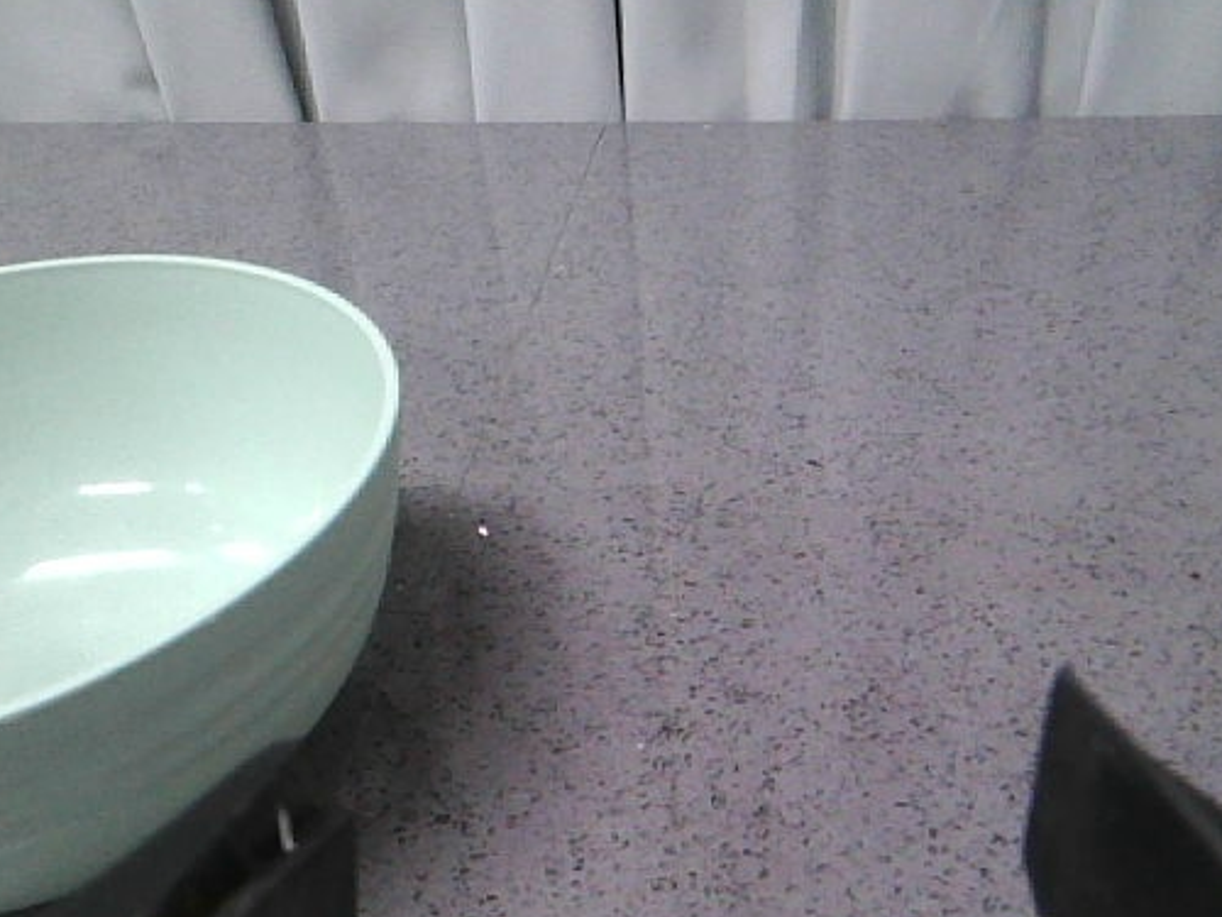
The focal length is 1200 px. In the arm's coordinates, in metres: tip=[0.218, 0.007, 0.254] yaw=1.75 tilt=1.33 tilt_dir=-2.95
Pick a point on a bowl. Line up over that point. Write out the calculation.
Bowl: at (101, 541)
Going straight down, the gripper lands: below the picture
Error right in the picture ~ -0.180 m
Error up in the picture ~ 0.217 m
Picture right, in the arm's axes = (cos(yaw), sin(yaw)) = (cos(1.75), sin(1.75)) = (-0.178, 0.984)
Picture up, in the arm's axes = (-sin(yaw), cos(yaw)) = (-0.984, -0.178)
Move = error right * picture right + error up * picture up = -0.180 * (-0.178, 0.984) + 0.217 * (-0.984, -0.178) = (-0.181, -0.216) m
New position = tip + move = (0.218, 0.007) + (-0.181, -0.216) = (0.037, -0.209) m
Distance to move = sqrt((-0.181)**2 + (-0.216)**2) = 0.282 m
Already lined up (within 0.02 m)? 0.282 >= 0.02, so no
